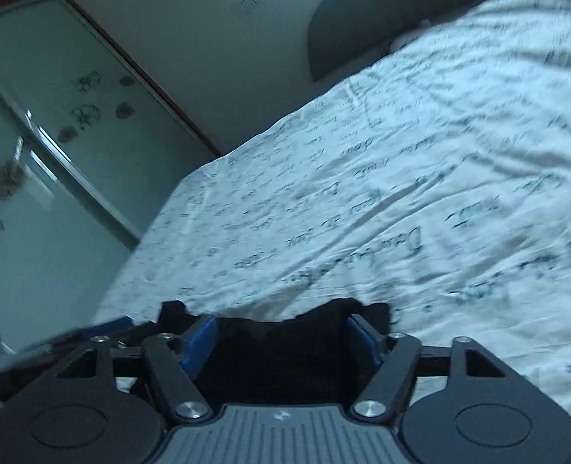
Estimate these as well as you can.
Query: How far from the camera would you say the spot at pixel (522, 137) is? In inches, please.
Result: 7.6 inches.
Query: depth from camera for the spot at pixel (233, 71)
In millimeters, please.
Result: 1362 millimeters.
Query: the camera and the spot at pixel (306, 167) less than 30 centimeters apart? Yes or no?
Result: No.
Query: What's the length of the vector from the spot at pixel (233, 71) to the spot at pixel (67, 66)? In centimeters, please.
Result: 85.9 centimeters.
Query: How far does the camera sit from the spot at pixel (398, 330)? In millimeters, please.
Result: 168 millimeters.
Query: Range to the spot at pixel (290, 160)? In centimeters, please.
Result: 52.8 centimeters.
